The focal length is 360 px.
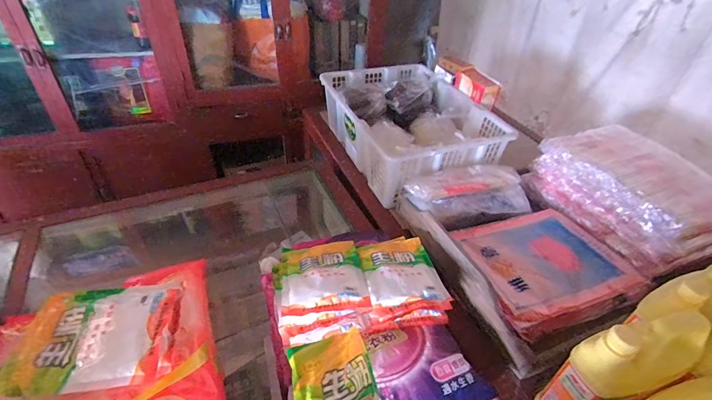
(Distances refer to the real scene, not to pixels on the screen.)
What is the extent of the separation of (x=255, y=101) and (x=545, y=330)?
138.7 centimetres

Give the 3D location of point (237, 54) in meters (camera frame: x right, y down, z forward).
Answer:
(-0.509, -0.627, 1.550)

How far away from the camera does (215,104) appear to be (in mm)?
1532

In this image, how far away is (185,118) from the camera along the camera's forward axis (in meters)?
1.533

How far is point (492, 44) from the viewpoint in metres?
1.761

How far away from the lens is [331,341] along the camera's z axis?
0.378m

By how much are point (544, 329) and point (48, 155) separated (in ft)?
5.759

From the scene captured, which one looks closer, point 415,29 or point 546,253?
point 546,253

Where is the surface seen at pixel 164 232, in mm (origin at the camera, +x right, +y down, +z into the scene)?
(-983, 169, 1849)

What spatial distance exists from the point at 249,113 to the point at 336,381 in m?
1.422

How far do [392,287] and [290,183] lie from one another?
4.433 feet

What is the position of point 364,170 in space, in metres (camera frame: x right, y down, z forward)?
(0.021, -0.076, 0.929)

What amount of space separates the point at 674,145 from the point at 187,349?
4.530ft

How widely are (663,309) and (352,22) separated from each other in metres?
1.519

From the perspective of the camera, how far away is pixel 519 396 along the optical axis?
1.766ft

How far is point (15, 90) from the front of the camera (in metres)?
1.290

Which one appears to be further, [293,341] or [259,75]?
[259,75]

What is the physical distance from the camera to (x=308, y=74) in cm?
153.4

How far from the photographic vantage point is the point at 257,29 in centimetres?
148.0

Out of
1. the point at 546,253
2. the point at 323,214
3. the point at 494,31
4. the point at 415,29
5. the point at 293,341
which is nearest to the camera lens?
the point at 293,341

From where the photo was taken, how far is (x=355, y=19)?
62.36 inches

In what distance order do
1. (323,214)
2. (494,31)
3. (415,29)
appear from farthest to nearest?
(415,29), (494,31), (323,214)

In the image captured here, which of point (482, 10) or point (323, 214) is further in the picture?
point (482, 10)
